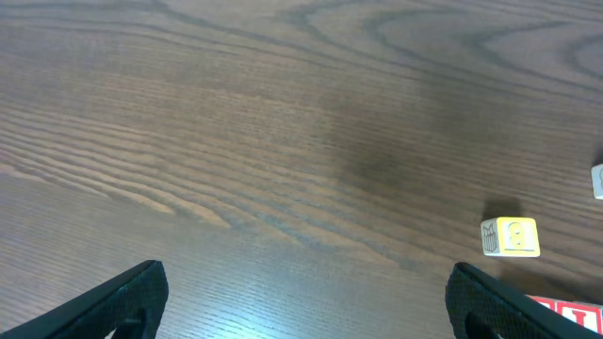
The approach depth from the fingertips to the block at x=510, y=234 is about 124 mm.
The block at x=510, y=234 is positioned to the gripper's right.
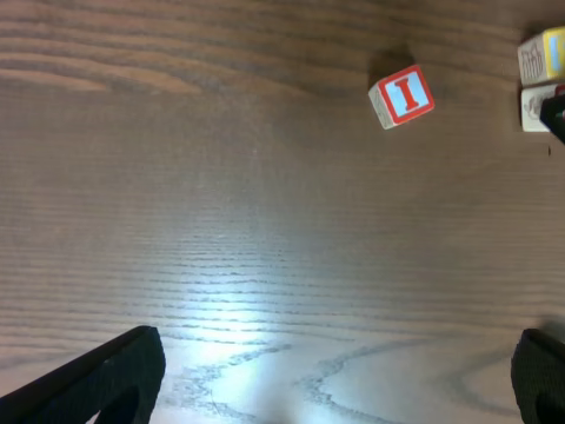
The approach depth from the fingertips to the block at x=400, y=98 is about 179 mm.
The block at x=400, y=98 is positioned to the gripper's right.
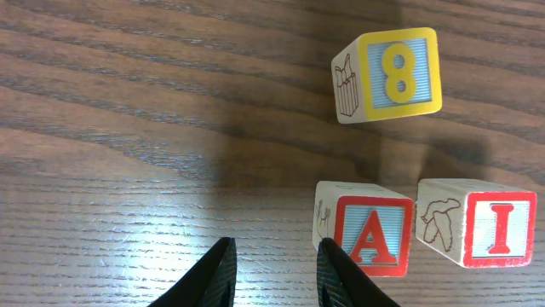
The approach depth from the fingertips to the block at x=475, y=213 is about 12 mm.
The block at x=475, y=213 is positioned to the gripper's right.
